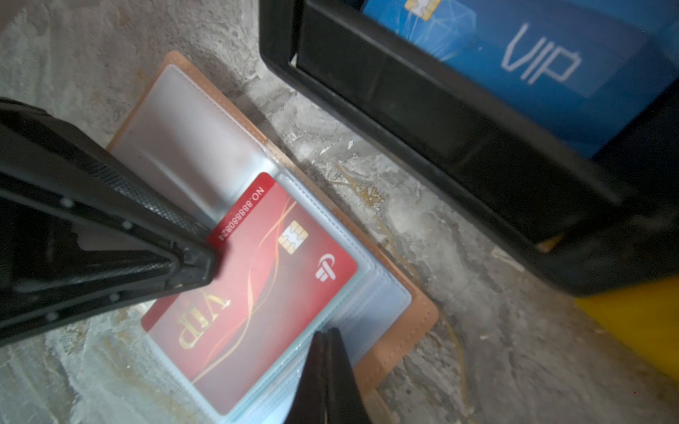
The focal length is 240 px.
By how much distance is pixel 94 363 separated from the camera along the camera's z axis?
0.131m

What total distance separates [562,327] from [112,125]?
233mm

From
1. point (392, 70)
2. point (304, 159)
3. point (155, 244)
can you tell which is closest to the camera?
point (392, 70)

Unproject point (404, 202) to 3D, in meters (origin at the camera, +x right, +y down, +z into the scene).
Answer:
(0.035, -0.002, 0.101)

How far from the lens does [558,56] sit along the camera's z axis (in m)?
0.076

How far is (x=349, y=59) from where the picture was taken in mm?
69

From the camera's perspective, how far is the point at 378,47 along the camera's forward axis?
0.207 ft

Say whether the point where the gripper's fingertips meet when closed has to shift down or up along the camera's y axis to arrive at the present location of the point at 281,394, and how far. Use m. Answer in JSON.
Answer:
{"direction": "down", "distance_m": 0.022}

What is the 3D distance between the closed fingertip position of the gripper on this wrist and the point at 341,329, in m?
0.009

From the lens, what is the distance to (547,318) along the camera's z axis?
8.8 cm

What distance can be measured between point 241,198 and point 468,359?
110mm

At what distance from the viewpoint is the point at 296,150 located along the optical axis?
0.113m

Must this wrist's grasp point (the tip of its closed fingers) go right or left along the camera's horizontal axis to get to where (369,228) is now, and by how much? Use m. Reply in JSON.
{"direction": "right", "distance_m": 0.021}

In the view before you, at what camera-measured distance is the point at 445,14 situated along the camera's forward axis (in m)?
0.086

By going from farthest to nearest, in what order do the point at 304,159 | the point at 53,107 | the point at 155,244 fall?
the point at 53,107 > the point at 304,159 > the point at 155,244

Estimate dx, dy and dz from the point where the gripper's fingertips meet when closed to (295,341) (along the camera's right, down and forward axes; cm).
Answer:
(-1.0, 0.0, 0.2)

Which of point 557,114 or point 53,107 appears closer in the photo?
point 557,114

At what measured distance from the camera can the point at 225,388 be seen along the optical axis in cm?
10.1

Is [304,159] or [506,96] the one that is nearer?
[506,96]

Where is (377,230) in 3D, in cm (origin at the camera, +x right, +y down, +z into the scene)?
(2.4, 0.9, 10.3)

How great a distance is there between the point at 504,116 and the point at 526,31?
48mm

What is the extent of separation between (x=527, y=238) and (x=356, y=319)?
0.062 meters

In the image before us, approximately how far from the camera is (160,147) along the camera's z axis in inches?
4.64

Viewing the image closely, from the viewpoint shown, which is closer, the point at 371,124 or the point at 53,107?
the point at 371,124

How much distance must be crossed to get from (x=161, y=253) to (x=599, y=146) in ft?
0.494

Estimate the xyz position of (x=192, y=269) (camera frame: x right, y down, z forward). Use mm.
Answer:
(-51, 22, 92)

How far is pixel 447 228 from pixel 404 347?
49 mm
